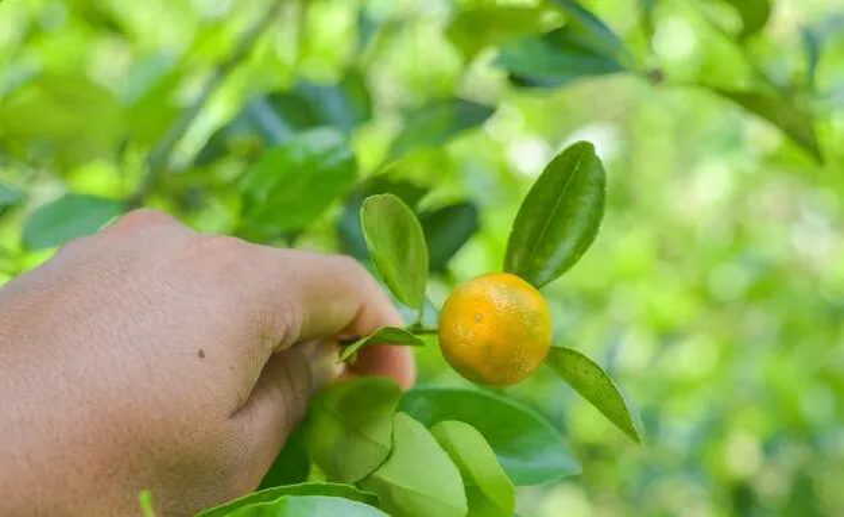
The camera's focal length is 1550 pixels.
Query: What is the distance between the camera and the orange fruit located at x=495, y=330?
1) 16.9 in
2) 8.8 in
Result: 1
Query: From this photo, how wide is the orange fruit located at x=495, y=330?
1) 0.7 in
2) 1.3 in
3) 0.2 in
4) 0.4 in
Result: 2
